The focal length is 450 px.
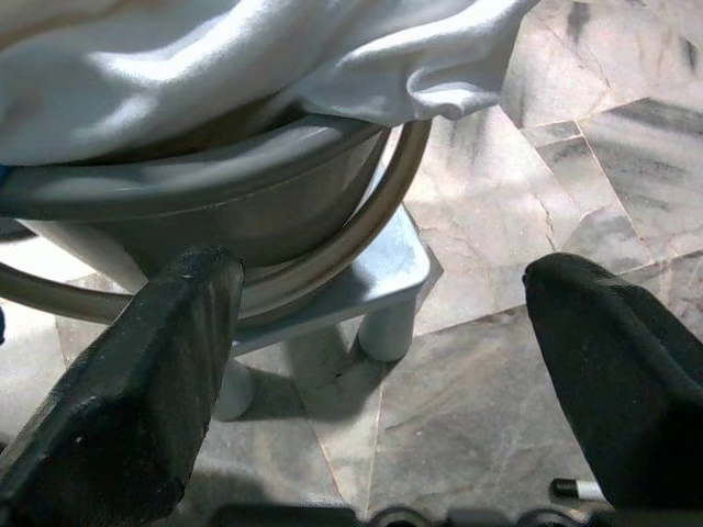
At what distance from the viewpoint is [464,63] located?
5.70 inches

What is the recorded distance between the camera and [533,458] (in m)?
0.64

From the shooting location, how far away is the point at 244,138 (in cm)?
15.9

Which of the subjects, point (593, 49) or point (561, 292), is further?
point (593, 49)

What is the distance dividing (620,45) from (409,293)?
0.95 metres

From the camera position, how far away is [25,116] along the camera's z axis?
12.8 cm

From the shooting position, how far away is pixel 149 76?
12.3 centimetres

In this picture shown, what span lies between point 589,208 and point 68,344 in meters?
0.91

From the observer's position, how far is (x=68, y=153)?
0.14 m

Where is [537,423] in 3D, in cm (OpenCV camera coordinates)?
(27.7, 24.4, 66.1)

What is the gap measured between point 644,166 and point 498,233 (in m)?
0.36

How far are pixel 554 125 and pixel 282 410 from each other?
75.5 cm

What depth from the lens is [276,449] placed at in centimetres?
62.2

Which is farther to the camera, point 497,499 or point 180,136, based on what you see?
point 497,499

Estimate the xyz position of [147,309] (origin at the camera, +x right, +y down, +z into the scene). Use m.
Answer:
(-0.031, 0.008, 0.069)

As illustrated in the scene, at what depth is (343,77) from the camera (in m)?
0.14

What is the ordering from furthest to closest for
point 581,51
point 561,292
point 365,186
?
point 581,51 > point 365,186 > point 561,292

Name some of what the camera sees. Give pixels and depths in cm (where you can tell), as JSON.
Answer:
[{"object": "small pale stool", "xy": [380, 280], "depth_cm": 43.4}, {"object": "laundry basket", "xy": [275, 209]}]
